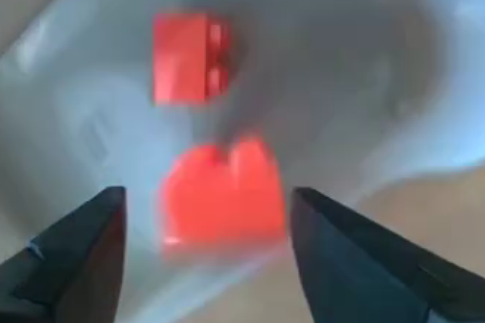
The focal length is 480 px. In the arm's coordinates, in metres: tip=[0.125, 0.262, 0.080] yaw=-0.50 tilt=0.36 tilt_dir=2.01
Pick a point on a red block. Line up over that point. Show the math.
Red block: at (190, 34)
Where the gripper would land: (264, 145)
Gap right in the picture ≈ -0.023 m
Gap up in the picture ≈ 0.044 m
Picture right, in the arm's axes = (cos(yaw), sin(yaw)) = (cos(-0.50), sin(-0.50)) = (0.878, -0.479)
Picture up, in the arm's axes = (-sin(yaw), cos(yaw)) = (0.479, 0.878)
Move = gap right * picture right + gap up * picture up = -0.023 * (0.878, -0.479) + 0.044 * (0.479, 0.878) = (0.001, 0.050) m
New position = tip + move = (0.125, 0.262) + (0.001, 0.050) = (0.126, 0.312) m
Length of the move = sqrt(0.001^2 + 0.050^2) = 0.050 m
Lined up to begin with (within 0.02 m)? 0.050 >= 0.02, so no
